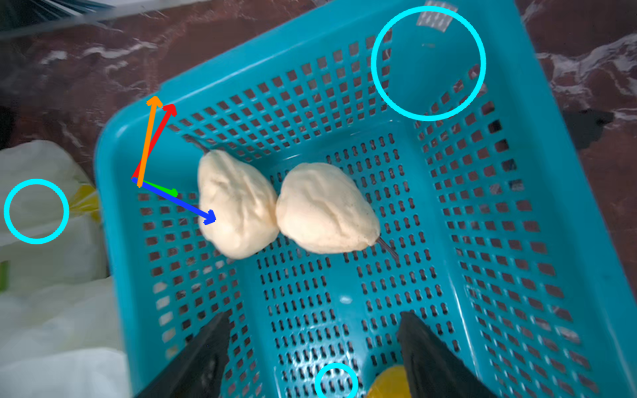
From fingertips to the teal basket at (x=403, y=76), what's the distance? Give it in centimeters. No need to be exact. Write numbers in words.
seventeen centimetres
